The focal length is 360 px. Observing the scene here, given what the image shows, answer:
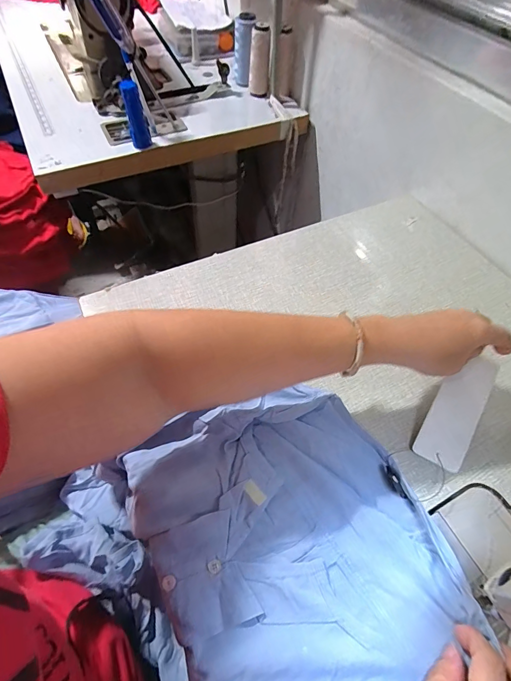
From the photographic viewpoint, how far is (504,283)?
0.488 meters

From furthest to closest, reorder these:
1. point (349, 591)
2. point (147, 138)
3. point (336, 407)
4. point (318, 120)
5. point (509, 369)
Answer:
1. point (318, 120)
2. point (147, 138)
3. point (509, 369)
4. point (336, 407)
5. point (349, 591)

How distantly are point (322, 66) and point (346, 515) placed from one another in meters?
0.769

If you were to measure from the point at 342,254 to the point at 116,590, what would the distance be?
0.503 m

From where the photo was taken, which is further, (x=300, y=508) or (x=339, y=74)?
(x=339, y=74)

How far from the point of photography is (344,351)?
27.9 centimetres

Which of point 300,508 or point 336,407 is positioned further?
point 336,407

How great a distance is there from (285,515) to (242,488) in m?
0.044

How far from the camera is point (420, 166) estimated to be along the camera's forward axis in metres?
0.560

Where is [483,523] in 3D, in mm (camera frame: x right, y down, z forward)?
(206, 165, 320)

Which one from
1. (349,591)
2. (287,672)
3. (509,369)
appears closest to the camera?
(287,672)

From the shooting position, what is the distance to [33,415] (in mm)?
191

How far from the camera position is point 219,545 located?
0.292 metres

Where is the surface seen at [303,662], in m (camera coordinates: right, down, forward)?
(0.035, 0.231, 0.254)

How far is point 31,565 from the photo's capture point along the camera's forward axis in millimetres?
374

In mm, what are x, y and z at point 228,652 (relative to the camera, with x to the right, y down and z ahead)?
(-19, 224, 255)

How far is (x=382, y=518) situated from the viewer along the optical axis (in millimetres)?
315

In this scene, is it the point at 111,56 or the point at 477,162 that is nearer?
the point at 477,162

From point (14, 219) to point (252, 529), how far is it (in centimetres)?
72.7

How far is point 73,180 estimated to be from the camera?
618 mm

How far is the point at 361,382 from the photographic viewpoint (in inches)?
15.42

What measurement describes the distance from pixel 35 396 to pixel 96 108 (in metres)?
0.745

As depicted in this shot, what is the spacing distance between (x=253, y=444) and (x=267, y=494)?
46 mm
